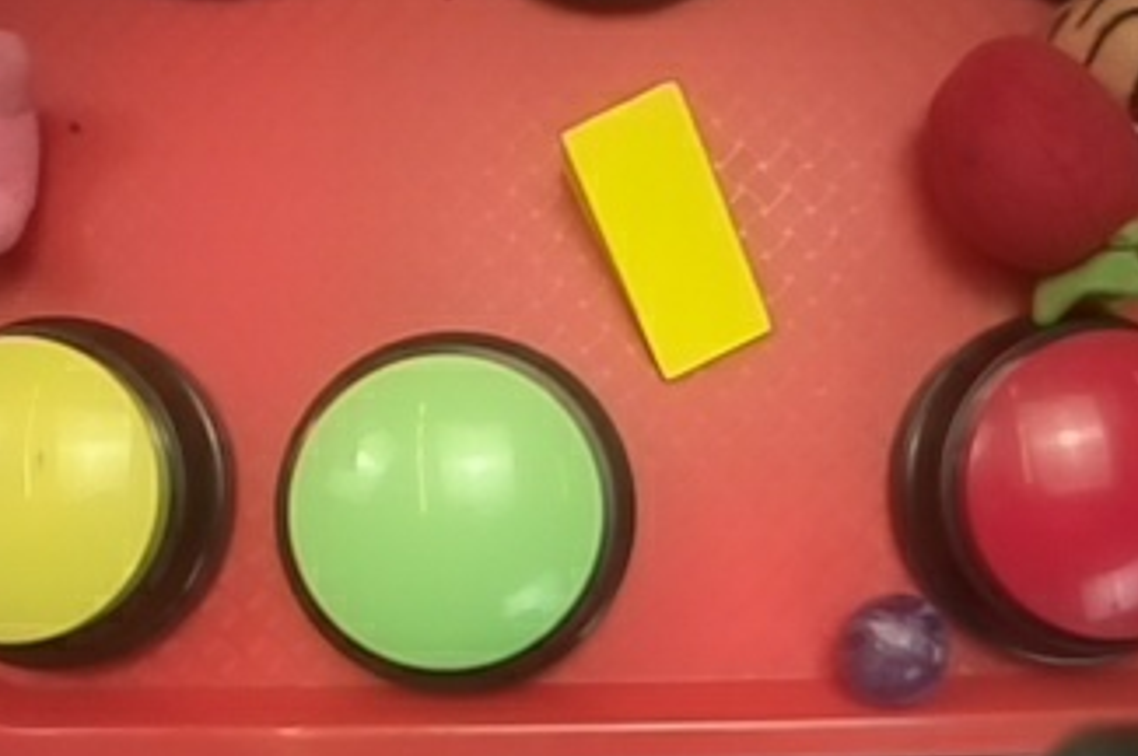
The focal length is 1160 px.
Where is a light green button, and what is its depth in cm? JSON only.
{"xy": [446, 509], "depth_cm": 25.3}
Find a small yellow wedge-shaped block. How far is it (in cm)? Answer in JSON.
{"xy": [667, 229], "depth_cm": 27.5}
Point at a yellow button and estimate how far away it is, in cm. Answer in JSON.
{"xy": [22, 488], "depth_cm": 25.7}
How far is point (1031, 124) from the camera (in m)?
0.26
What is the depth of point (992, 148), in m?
0.26
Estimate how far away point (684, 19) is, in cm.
29.4
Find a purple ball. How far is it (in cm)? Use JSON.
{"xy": [894, 656], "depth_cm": 27.0}
